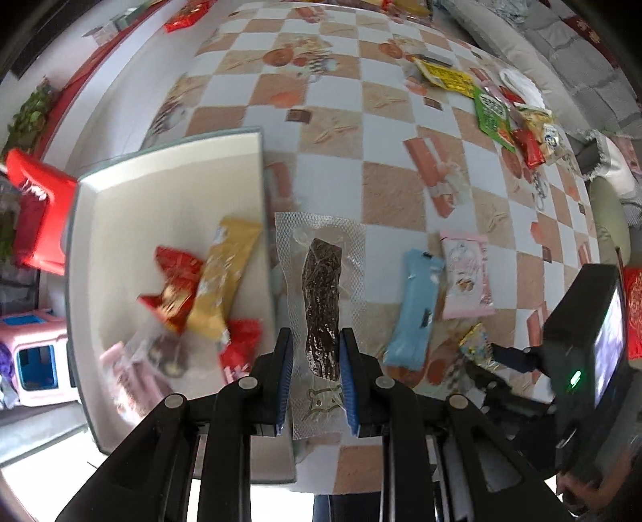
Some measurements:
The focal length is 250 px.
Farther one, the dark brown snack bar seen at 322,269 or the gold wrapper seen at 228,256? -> The gold wrapper
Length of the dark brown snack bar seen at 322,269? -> 7.3 cm
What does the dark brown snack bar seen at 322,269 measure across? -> 1.6 cm
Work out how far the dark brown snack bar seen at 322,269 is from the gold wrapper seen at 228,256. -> 9.3 cm
